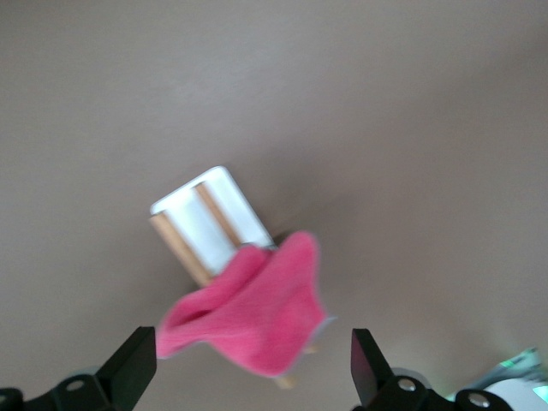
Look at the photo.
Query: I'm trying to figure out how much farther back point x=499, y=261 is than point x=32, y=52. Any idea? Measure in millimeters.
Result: 168mm
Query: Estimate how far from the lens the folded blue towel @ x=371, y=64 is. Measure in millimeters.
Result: not in this picture
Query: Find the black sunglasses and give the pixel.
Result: no black sunglasses in this image
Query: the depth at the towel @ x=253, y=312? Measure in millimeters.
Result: 324mm
